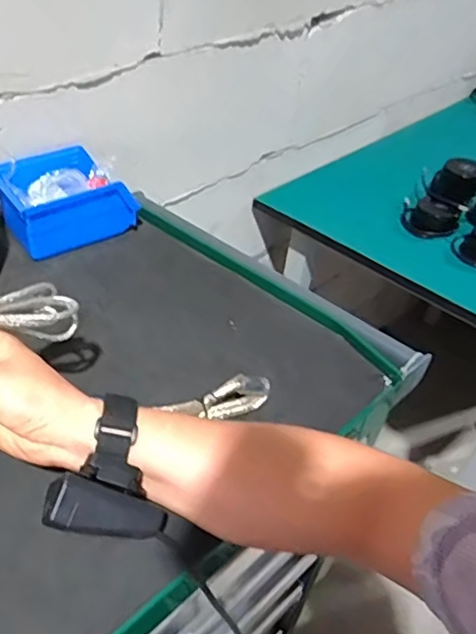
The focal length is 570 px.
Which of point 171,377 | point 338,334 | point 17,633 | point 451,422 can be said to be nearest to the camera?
point 17,633

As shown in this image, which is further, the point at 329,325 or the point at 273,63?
the point at 273,63

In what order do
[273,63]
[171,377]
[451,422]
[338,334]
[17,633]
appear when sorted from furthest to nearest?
[451,422], [273,63], [338,334], [171,377], [17,633]

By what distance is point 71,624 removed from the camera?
328 millimetres

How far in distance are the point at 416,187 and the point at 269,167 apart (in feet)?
0.849

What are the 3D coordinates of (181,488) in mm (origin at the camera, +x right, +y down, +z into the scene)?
(-38, 115, 365)

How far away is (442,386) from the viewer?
1.703 meters

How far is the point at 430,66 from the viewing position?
1342mm

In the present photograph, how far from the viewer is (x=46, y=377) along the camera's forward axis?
0.363 metres

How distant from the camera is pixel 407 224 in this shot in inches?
39.14

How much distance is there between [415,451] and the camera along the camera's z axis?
153.8cm

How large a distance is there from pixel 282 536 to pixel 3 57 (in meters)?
0.552

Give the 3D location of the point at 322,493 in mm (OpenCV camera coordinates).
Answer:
(53, 114, 361)

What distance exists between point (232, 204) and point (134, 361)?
0.620 metres

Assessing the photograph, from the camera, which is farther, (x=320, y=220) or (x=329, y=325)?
(x=320, y=220)

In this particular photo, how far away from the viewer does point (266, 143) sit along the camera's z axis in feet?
3.331

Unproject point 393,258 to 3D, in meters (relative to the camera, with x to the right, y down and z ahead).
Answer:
(0.231, -0.083, 0.915)

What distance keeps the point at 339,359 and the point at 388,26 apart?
0.819 meters

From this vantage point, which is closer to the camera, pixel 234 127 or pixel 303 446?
pixel 303 446

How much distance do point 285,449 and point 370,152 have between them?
3.058 feet

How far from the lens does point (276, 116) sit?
1003 mm

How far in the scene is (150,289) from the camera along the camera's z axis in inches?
23.54

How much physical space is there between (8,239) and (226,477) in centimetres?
44.4
